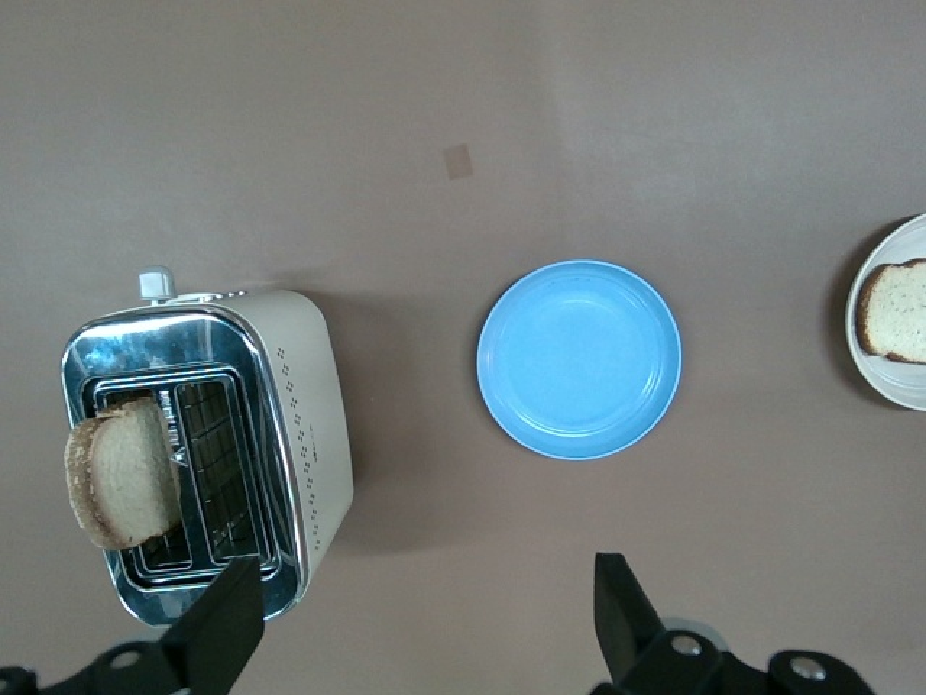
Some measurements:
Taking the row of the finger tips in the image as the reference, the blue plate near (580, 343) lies above it.
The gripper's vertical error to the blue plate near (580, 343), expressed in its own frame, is 4 centimetres up.
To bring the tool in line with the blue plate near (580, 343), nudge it right.
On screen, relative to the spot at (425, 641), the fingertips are higher.
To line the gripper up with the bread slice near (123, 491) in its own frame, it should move 22 centimetres left and 5 centimetres down.
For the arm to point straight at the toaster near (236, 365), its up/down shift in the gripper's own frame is 3 centimetres up.
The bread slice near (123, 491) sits 31 centimetres from the gripper's fingertips.
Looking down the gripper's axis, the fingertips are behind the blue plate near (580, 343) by 40 centimetres.
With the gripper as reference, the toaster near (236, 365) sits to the left.
